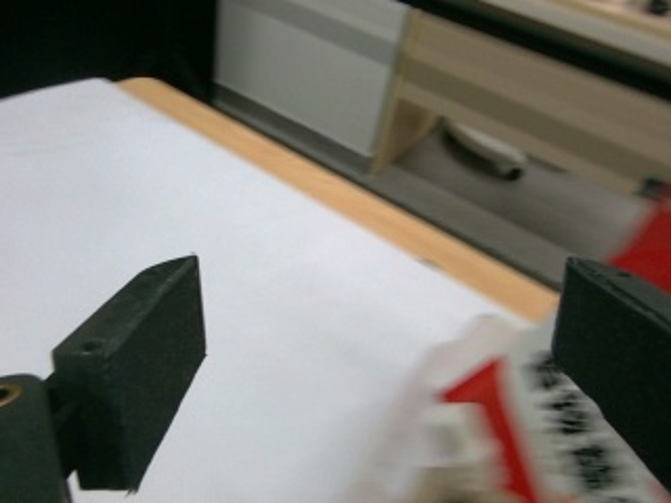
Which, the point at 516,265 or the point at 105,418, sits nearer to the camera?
the point at 105,418

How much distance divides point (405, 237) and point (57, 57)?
4.012ft

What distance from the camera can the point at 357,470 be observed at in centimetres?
31.2

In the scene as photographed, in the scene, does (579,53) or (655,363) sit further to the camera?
(579,53)

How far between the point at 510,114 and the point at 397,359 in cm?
118.4

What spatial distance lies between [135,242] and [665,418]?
43.6 cm

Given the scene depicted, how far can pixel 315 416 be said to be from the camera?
13.22 inches

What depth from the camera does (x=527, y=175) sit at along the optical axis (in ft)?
6.291

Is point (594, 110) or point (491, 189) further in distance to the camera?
point (491, 189)

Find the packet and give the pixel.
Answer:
(567,441)

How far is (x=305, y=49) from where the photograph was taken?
61.68 inches

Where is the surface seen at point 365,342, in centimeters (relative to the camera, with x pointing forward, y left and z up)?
(39.3, -2.6, -7.8)

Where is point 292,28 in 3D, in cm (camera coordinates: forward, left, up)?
(154.8, 14.6, 76.2)

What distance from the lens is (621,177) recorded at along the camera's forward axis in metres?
1.261

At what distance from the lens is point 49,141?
52.4 cm

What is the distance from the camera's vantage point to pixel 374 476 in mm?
308

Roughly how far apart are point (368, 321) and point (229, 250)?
0.496ft

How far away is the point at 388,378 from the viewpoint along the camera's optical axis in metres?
0.370
